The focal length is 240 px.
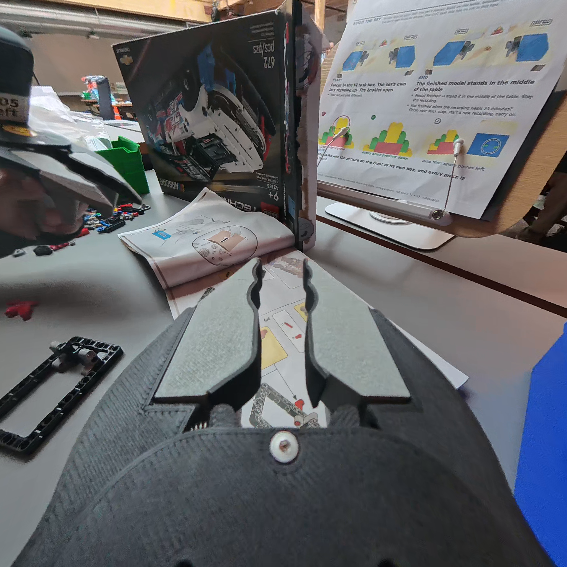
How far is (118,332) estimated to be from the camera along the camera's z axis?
24.7 centimetres

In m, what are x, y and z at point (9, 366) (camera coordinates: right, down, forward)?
(-0.252, 0.076, 0.218)

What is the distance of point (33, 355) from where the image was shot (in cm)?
22.6

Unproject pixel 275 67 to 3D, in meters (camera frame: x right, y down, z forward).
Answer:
(-0.009, -0.252, 0.278)

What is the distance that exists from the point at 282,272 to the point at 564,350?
254 mm

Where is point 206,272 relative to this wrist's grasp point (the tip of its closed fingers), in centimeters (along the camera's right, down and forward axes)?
(-9.6, 0.0, 14.5)

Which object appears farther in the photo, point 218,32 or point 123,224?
point 123,224

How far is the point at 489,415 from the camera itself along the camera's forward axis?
180 mm

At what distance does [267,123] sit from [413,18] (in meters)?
0.237

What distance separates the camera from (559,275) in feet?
1.033

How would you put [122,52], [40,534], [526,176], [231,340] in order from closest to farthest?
[40,534] < [231,340] < [526,176] < [122,52]

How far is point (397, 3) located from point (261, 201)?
32.3 cm

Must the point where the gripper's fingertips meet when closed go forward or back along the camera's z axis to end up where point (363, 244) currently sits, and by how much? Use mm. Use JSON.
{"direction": "forward", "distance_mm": 232}

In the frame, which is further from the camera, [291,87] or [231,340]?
[291,87]

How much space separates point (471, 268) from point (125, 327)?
0.440 meters

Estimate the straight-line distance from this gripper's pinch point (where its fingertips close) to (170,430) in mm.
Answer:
111

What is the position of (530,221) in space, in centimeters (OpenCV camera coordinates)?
(167.9, -42.0, 161.7)

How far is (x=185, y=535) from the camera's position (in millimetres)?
39

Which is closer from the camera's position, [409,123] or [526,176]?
[526,176]

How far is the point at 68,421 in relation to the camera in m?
0.180

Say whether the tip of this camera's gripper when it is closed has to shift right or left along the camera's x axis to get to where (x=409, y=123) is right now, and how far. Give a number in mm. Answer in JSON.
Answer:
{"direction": "right", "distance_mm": 169}

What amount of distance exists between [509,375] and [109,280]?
448 millimetres

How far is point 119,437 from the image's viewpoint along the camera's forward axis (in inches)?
2.15

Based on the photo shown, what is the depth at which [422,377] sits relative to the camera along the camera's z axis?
0.226ft

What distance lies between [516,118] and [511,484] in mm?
344

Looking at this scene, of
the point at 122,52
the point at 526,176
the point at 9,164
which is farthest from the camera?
the point at 122,52

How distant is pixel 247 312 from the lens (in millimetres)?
93
